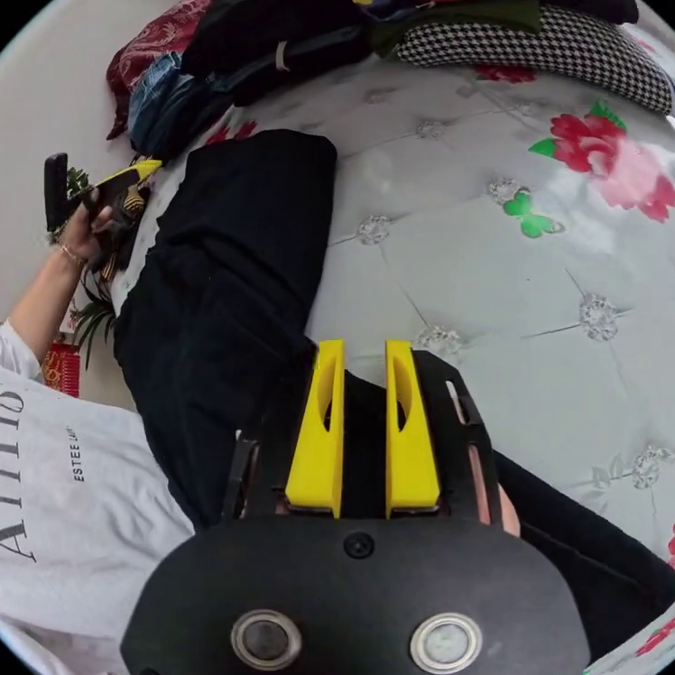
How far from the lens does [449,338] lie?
15.1 centimetres

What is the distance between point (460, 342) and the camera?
0.484 ft

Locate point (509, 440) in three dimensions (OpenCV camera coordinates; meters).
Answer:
(0.103, 0.061, 0.123)

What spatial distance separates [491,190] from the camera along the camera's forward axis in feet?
0.497

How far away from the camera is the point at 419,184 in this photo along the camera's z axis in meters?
0.181

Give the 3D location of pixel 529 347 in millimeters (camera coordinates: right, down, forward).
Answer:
(115, 5, 126)

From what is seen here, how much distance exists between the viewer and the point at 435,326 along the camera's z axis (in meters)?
0.157

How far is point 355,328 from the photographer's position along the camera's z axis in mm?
185

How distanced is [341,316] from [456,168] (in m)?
0.155

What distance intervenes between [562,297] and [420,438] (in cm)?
13.8

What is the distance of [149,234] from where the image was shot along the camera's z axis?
20.70 inches

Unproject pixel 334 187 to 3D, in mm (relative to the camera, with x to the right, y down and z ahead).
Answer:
(-4, -147, 225)

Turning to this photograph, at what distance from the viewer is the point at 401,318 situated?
17.0 centimetres

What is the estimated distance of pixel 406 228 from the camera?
0.180 m

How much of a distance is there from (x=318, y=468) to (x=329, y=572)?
0.029 m

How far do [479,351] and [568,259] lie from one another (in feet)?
0.297

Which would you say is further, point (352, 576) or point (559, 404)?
point (559, 404)

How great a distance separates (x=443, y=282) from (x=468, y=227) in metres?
0.047

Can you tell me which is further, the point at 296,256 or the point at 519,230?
the point at 296,256

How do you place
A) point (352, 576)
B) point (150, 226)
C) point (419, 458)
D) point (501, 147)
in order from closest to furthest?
1. point (352, 576)
2. point (419, 458)
3. point (501, 147)
4. point (150, 226)

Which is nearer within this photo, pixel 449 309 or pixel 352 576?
pixel 352 576

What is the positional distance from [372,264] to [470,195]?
0.309 ft

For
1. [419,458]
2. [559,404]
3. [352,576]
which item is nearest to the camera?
[352,576]
